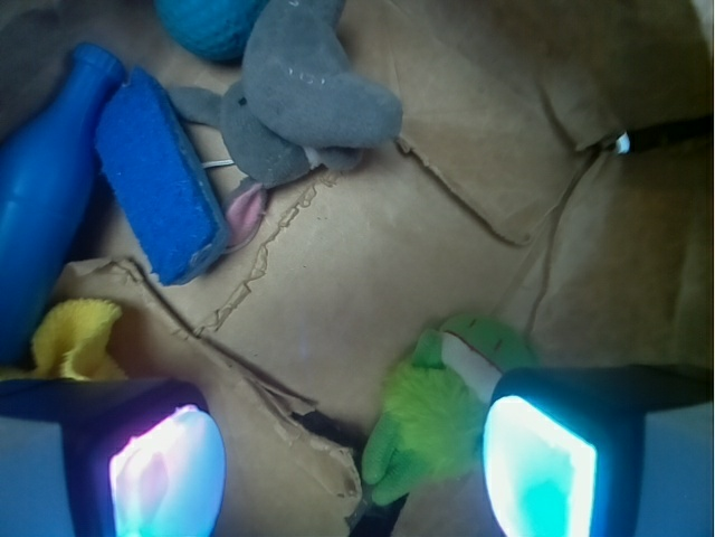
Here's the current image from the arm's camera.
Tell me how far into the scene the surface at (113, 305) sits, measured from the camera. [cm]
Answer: 12.9 centimetres
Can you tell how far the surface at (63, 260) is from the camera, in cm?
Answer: 12.3 centimetres
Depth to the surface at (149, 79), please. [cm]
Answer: 12.2 centimetres
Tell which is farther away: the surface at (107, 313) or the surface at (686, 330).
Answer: the surface at (107, 313)
